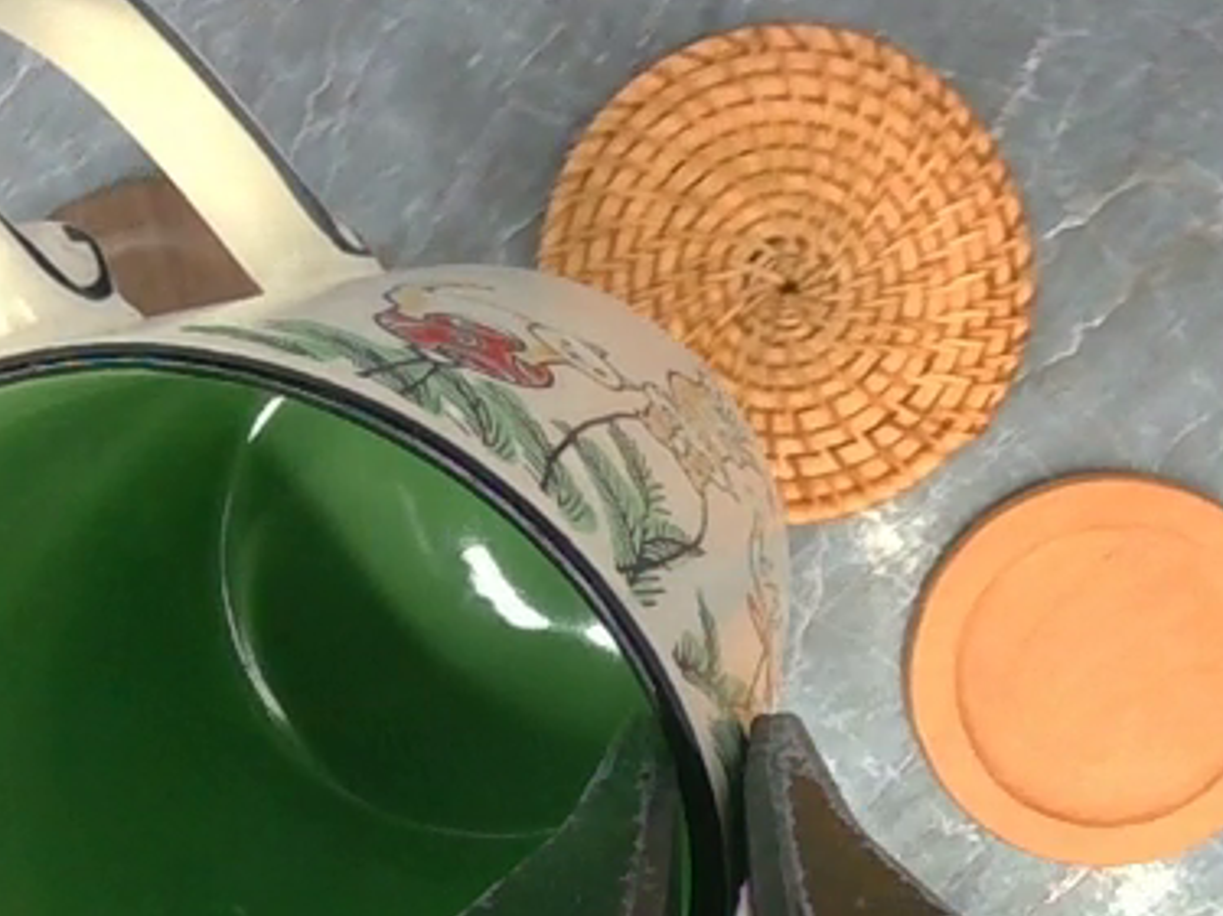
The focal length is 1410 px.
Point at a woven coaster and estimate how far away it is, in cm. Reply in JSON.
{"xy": [790, 210], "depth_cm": 30.6}
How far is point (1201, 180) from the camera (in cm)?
30.6
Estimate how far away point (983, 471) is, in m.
0.316
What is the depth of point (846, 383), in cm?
31.0
